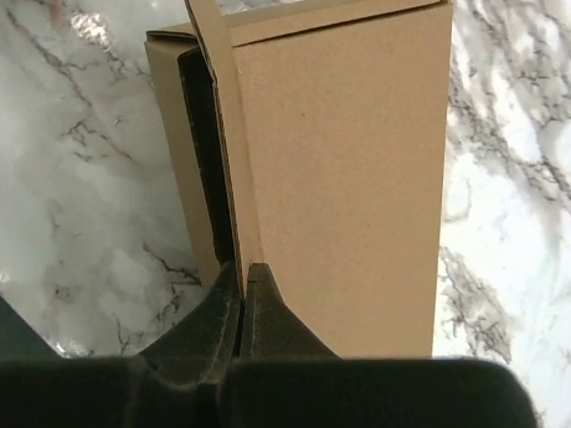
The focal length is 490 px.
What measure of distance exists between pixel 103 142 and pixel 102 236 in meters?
0.043

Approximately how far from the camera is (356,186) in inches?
6.79

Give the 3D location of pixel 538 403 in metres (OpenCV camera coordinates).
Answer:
(0.194, 0.146, 0.379)

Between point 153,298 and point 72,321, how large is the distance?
38 mm

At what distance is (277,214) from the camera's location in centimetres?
15.7

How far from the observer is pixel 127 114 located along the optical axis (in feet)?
0.703

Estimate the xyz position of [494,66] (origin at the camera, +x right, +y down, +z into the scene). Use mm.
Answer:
(129, -91, 303)

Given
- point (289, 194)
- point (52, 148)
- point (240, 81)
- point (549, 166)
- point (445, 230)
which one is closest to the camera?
point (240, 81)

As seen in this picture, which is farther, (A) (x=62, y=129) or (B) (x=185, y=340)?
(A) (x=62, y=129)

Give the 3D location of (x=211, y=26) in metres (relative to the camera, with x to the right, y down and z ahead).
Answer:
(-0.019, -0.047, 0.121)

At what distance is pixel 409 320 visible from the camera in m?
0.216

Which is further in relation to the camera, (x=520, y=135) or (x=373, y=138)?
(x=520, y=135)

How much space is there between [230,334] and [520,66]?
0.973ft

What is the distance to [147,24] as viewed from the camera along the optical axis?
0.695 feet

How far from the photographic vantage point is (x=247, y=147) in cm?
14.1

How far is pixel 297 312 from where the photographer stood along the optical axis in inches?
6.96

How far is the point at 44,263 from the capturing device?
21.0cm

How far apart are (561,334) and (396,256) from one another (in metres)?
0.257

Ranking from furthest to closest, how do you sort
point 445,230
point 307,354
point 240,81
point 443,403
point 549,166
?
1. point 549,166
2. point 445,230
3. point 240,81
4. point 307,354
5. point 443,403

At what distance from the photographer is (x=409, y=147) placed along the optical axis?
7.10 inches

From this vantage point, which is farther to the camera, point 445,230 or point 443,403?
point 445,230

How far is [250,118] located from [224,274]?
0.045 metres

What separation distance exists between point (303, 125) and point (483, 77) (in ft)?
0.647
